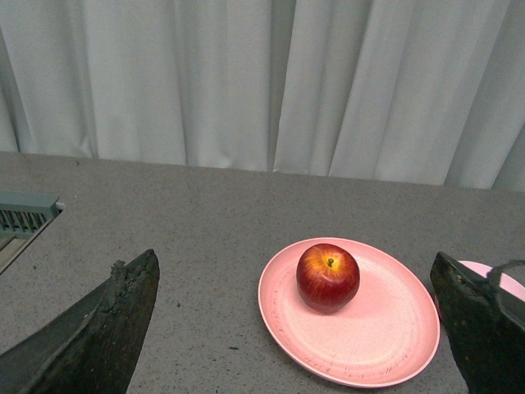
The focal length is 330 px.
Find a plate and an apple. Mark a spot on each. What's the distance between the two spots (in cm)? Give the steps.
Plate: pixel (380, 341), depth ≈ 39.5 cm
Apple: pixel (326, 274), depth ≈ 38.9 cm
Offset in the image plane ≈ 10.6 cm
Depth offset = 39.5 - 38.9 = 0.6 cm
Straight-line distance = √(offset in the image plane² + depth offset²) = √(10.6² + 0.6²) = 10.6 cm
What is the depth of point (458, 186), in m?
0.744
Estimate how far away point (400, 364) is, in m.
0.368
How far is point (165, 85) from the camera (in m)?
0.657
